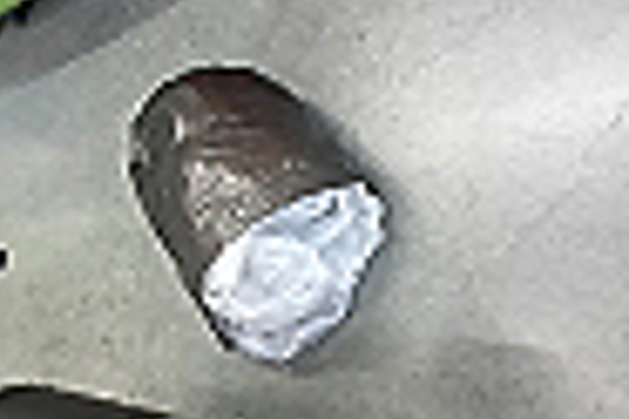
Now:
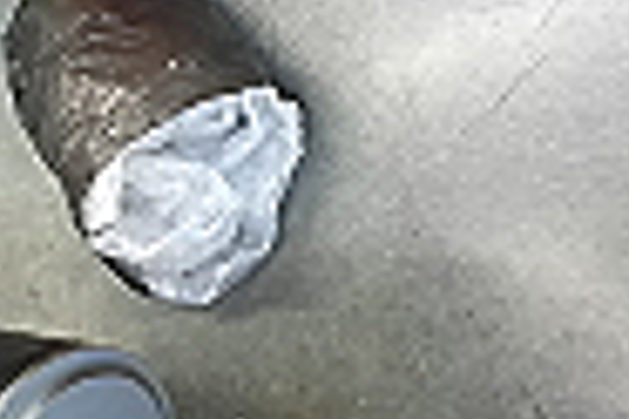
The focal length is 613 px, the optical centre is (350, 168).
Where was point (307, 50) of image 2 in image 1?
[384, 153]
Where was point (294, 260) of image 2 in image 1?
[363, 327]
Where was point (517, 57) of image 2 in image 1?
[563, 178]
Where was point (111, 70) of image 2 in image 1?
[237, 163]
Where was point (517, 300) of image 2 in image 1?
[558, 375]
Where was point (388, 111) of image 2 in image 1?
[453, 210]
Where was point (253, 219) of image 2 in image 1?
[337, 291]
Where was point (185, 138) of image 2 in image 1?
[293, 222]
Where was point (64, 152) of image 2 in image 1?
[197, 224]
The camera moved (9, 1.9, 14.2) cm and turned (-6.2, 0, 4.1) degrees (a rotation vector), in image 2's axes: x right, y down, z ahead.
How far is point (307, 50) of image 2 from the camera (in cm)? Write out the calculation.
Same point in image 1: (384, 153)
Lens distortion: small
Without the rotation = (384, 153) rotated by (6.2, 0, -4.1) degrees = (381, 84)
Parallax in x = 381 − 307 = 74 px
Pixels from centre = 381 − 350 = 31 px
Depth = (focal length × move right − pixels from centre × move ahead) / parallax = (613 × 9 − 31 × 14.2) / 74 = (5517 − 440.2) / 74 = 5076.8 / 74 = 68.6 cm
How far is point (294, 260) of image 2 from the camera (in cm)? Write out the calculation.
Same point in image 1: (363, 327)
Lens distortion: small
Without the rotation = (363, 327) rotated by (6.2, 0, -4.1) degrees = (371, 257)
Parallax in x = 371 − 294 = 77 px
Pixels from centre = 371 − 350 = 21 px
Depth = (focal length × move right − pixels from centre × move ahead) / parallax = (613 × 9 − 21 × 14.2) / 77 = (5517 − 298.2) / 77 = 5218.8 / 77 = 67.8 cm
